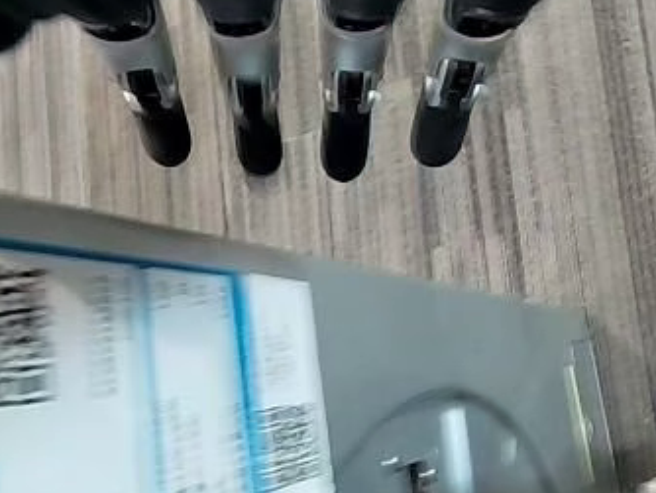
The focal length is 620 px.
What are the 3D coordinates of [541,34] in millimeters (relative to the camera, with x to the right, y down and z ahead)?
(219, -216, 689)

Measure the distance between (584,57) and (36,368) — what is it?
0.678 m

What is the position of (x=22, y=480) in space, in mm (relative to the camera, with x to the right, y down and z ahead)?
(-42, 32, 81)

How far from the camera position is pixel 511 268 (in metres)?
0.669

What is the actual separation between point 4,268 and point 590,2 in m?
0.700

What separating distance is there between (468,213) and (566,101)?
0.144m

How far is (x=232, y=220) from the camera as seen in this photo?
87.8 centimetres

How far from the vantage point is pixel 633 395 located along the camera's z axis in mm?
595

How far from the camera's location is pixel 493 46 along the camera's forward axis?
0.132 m

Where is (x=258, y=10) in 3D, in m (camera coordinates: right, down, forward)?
(-0.011, -0.036, 0.102)

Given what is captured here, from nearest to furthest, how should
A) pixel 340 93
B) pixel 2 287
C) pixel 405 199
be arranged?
pixel 2 287, pixel 340 93, pixel 405 199

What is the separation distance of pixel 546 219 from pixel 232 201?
0.425m

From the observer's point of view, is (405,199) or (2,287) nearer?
(2,287)

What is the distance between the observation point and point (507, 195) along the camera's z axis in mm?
680

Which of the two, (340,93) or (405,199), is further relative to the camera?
(405,199)

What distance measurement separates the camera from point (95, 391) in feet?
0.316

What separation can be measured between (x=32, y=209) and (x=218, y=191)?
2.638 ft

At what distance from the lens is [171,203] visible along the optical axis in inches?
37.31

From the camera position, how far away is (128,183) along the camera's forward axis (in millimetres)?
1004

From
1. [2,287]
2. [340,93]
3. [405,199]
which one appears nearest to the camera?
[2,287]

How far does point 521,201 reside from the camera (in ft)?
2.208

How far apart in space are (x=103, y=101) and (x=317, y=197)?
0.470m

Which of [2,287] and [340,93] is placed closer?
[2,287]
